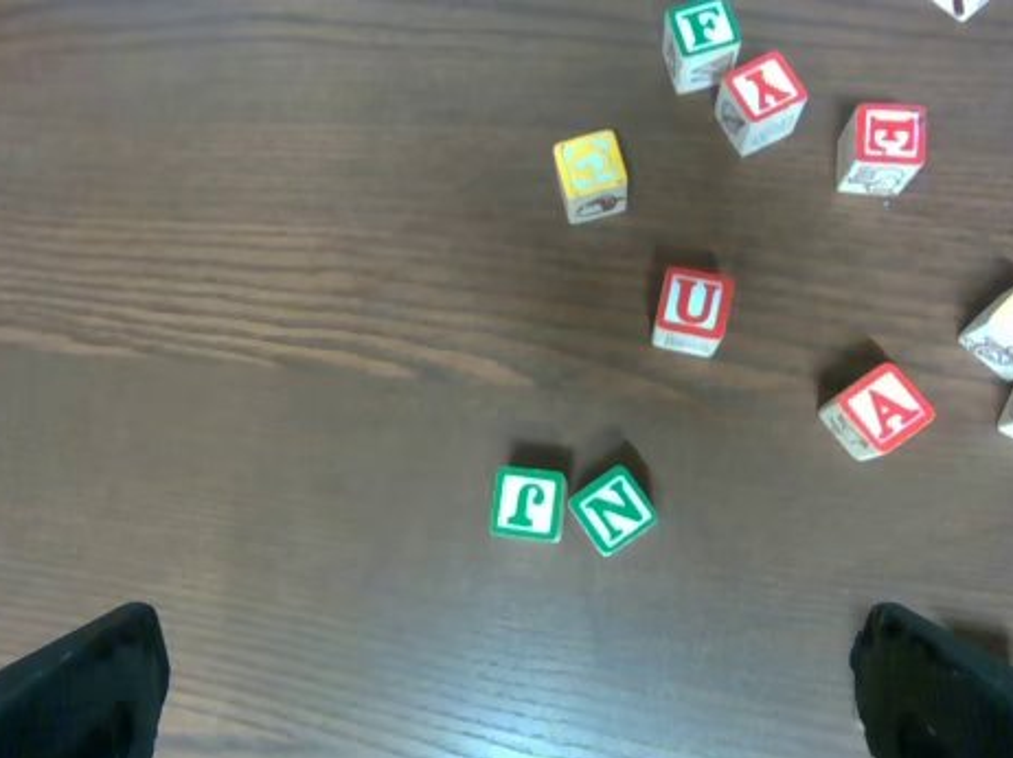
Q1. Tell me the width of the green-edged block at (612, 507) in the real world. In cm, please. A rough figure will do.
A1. About 3 centimetres

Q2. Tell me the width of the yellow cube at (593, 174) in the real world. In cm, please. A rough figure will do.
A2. About 3 centimetres

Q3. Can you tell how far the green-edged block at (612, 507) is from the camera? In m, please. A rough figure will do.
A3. About 0.31 metres

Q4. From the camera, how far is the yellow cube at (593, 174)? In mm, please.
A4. About 342 millimetres

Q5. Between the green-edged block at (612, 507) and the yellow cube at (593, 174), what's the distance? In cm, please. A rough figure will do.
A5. About 16 centimetres

